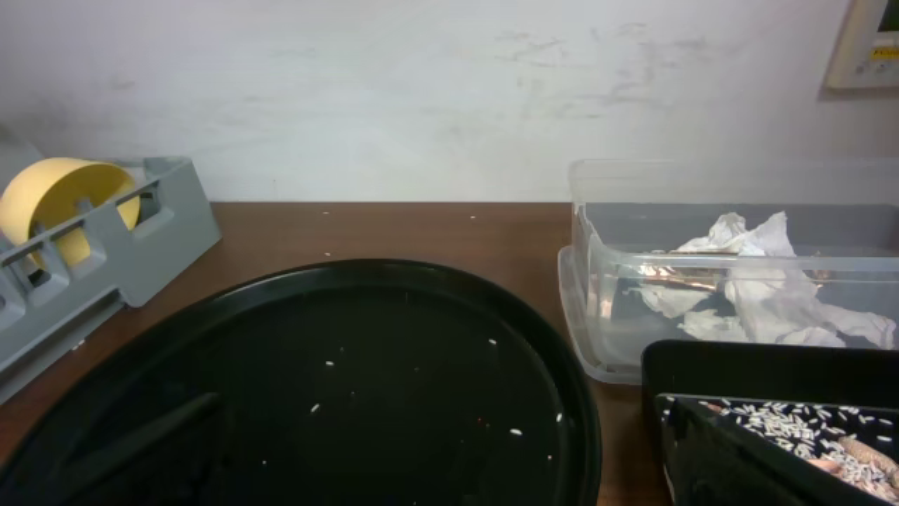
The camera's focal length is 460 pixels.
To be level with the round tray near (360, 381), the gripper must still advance one hundred ninety-five millimetres.
